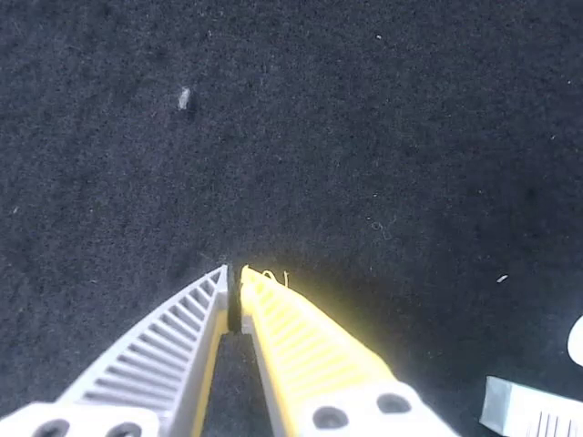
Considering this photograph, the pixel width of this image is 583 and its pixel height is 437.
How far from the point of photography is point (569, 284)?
16.3cm

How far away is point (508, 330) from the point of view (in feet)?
0.53

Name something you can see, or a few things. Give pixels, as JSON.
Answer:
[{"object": "white labelled block", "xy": [533, 412]}, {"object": "black table cover", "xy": [383, 137]}]

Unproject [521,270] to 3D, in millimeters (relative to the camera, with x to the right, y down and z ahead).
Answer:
(92, 22, 166)

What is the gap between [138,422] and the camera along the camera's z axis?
68 mm

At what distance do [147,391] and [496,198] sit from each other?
0.498 ft

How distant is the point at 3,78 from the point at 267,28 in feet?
0.46

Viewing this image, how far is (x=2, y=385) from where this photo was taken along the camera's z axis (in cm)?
17.5

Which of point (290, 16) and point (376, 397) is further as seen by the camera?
point (290, 16)

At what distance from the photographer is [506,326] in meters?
0.16

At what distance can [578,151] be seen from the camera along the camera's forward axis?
174 millimetres

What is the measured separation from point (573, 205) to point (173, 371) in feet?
0.55

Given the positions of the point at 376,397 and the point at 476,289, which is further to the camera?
the point at 476,289

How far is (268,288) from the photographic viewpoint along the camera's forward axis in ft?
0.40

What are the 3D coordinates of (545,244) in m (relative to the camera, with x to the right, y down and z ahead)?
(0.103, 0.012, 0.168)

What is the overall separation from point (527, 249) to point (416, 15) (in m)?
0.12

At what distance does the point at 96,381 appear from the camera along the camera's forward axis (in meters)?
0.08
